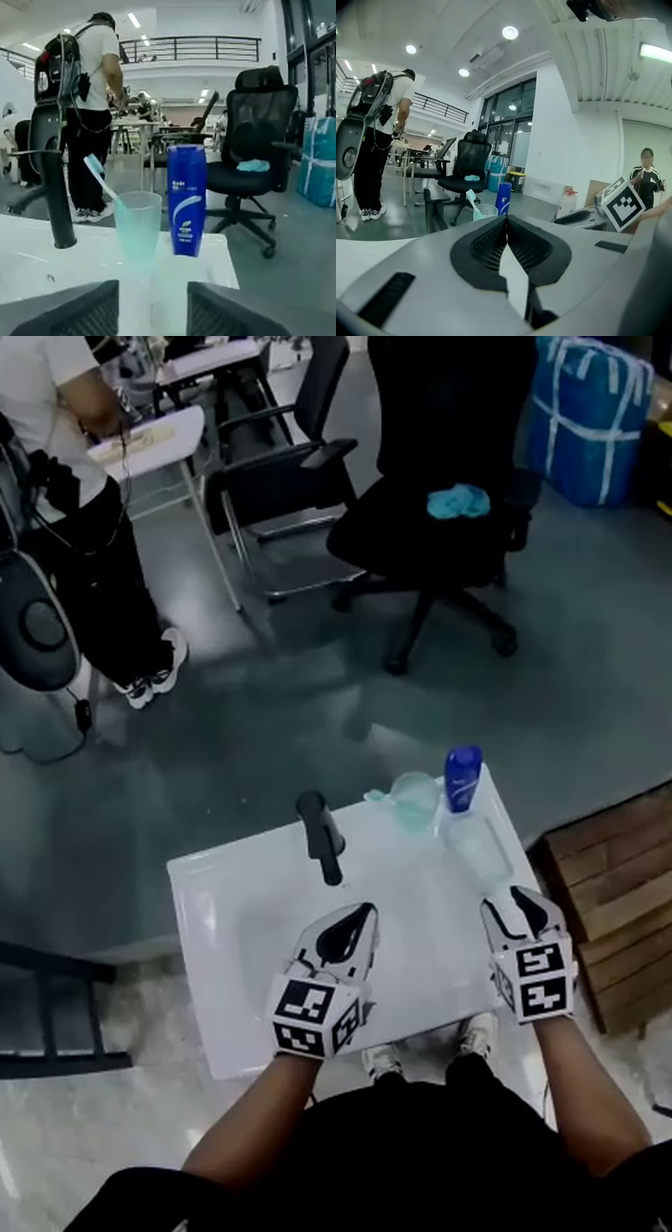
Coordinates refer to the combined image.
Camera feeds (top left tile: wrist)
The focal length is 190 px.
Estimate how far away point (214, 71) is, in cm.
460.2
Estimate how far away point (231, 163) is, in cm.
128.5
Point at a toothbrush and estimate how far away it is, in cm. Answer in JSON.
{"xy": [96, 171], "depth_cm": 27.6}
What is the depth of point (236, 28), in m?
4.16
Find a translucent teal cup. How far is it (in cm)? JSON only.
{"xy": [135, 221], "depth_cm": 26.8}
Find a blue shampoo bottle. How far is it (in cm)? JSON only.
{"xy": [186, 186], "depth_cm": 25.3}
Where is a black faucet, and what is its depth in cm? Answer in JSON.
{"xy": [56, 197], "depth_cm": 29.9}
